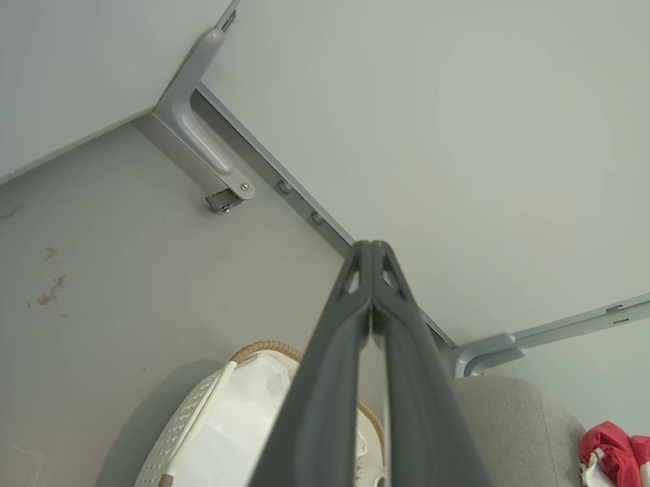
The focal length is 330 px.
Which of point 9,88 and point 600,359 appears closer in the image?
point 9,88

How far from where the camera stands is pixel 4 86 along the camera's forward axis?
263 millimetres

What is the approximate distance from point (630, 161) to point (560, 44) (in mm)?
241

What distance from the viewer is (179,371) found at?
0.494 meters

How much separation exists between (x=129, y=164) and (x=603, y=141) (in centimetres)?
79.1

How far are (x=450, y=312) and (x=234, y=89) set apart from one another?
2.386ft

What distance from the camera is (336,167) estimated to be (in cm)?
67.1

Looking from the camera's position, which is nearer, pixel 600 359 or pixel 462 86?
pixel 462 86

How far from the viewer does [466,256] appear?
71.7 centimetres

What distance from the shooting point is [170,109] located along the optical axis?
0.536 m

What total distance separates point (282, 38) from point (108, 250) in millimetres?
430

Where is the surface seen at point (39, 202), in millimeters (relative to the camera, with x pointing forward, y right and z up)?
(463, -381, 55)

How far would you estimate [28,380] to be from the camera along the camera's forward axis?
1.264ft

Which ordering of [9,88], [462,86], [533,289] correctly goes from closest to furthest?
[9,88]
[462,86]
[533,289]

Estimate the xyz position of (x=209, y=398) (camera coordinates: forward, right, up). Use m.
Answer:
(0.350, -0.116, -0.157)

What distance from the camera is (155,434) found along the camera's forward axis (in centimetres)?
44.3

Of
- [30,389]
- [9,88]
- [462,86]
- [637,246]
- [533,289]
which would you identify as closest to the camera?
[9,88]

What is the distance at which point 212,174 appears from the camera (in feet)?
2.119

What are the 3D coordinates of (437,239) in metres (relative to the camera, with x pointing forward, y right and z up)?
(0.711, 0.253, 0.009)

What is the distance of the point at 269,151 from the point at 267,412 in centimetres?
48.7

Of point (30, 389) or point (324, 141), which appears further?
point (324, 141)

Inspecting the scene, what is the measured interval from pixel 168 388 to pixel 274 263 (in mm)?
294

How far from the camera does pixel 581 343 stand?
0.780m
